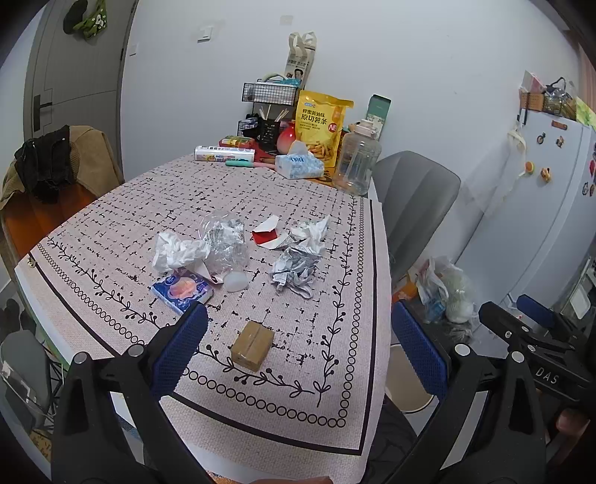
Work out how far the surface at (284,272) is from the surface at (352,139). 481 millimetres
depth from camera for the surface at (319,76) 898 millimetres
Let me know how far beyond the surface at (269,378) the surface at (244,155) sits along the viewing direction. 480 millimetres
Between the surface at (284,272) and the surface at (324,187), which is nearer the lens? the surface at (284,272)
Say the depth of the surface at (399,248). 890 millimetres
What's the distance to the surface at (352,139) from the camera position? 607 millimetres
